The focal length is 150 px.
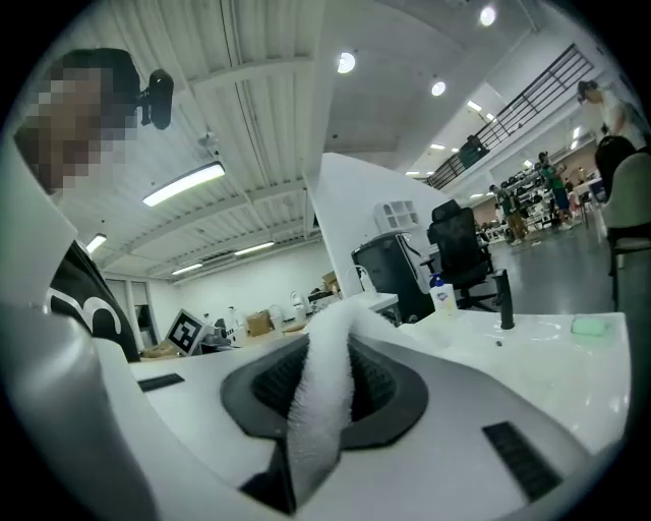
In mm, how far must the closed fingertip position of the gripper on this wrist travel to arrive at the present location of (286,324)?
5453

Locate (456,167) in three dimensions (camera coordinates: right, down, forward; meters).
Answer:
(5.009, -3.572, 4.379)

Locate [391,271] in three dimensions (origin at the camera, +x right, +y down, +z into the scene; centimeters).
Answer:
(67.4, 12.8, 154.9)

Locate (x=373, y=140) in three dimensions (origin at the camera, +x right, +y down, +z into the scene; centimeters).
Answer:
(193.1, -492.5, 531.7)

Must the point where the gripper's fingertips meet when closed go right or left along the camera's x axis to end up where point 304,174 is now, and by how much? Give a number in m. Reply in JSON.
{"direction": "left", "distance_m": 0.349}

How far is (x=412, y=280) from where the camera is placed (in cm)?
156.0

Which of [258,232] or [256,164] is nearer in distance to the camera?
[256,164]

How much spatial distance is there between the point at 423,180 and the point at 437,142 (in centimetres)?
177.3

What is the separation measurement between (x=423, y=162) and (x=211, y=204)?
781.5cm

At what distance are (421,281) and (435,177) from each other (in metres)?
6.465

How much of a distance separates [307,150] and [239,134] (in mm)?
861

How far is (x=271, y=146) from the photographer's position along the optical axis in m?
1.704

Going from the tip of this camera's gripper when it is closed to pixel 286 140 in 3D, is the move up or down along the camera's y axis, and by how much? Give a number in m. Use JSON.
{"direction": "up", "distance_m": 1.622}

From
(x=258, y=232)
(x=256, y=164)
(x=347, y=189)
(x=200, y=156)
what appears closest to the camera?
(x=200, y=156)

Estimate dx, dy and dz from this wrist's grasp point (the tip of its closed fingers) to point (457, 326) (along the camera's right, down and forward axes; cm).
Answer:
(48.2, 19.2, 32.9)

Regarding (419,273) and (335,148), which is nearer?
(419,273)

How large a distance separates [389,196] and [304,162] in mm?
2169

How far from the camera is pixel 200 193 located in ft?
6.374

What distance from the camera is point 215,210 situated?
228.9 cm

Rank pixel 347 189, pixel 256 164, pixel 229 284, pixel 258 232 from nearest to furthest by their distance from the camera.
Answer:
pixel 256 164 → pixel 347 189 → pixel 258 232 → pixel 229 284

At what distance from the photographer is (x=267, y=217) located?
354.3 cm

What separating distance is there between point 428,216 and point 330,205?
2.804 m

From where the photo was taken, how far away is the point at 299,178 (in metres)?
2.593

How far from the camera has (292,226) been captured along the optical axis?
423.1 cm

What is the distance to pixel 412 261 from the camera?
5.306ft

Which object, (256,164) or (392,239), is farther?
(256,164)

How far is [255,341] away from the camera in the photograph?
3.805 metres
